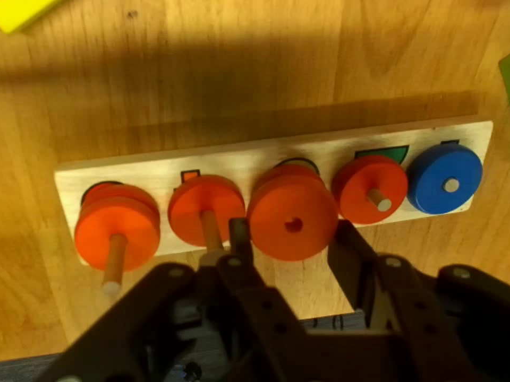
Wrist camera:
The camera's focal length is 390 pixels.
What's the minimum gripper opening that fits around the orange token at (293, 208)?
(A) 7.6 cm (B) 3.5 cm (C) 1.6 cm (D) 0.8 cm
B
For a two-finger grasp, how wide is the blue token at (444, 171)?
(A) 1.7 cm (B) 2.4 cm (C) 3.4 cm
C
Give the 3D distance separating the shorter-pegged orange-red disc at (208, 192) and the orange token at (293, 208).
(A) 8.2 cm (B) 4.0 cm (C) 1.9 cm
B
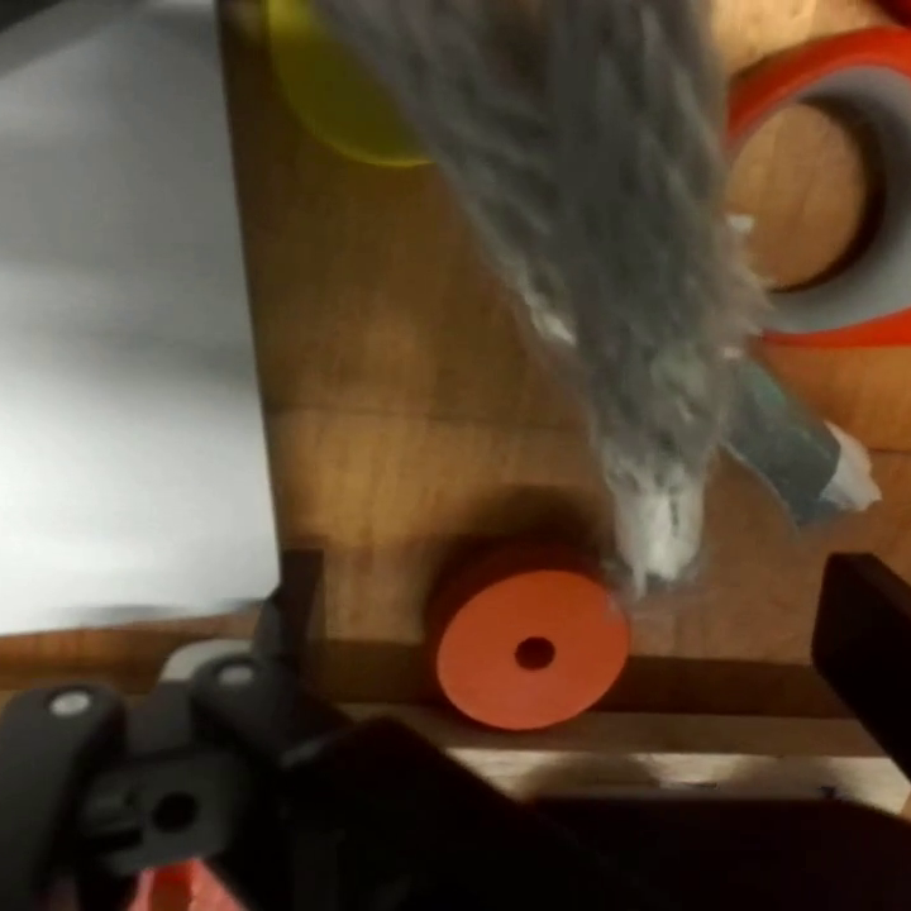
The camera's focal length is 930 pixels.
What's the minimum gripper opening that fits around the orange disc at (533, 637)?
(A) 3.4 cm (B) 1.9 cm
A
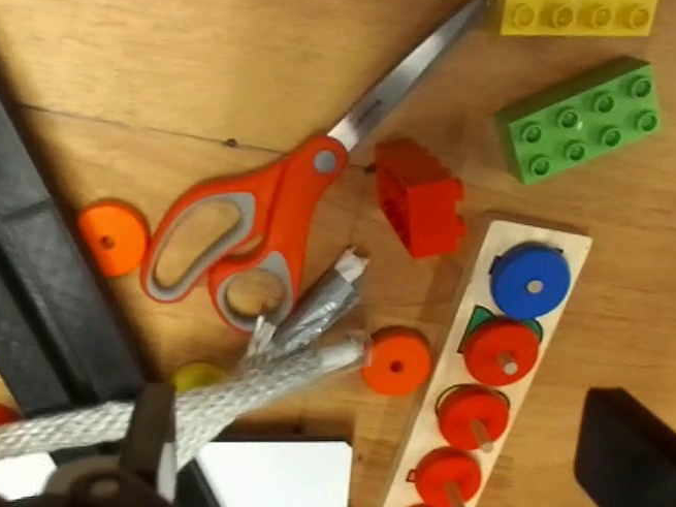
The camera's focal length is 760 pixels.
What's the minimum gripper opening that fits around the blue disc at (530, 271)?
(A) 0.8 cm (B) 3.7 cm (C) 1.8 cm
B
